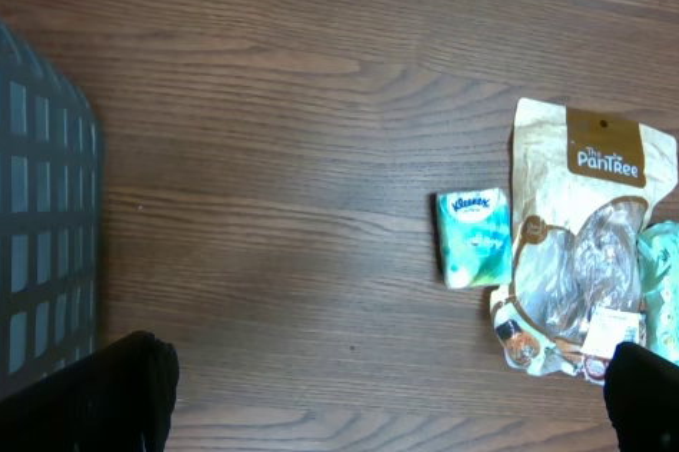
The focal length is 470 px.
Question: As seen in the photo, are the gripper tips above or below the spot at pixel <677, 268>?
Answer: Below

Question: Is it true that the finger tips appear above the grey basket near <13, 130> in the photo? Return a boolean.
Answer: False

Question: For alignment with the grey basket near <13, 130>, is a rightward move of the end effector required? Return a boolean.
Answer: False

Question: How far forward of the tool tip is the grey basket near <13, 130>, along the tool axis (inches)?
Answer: 4.9 in

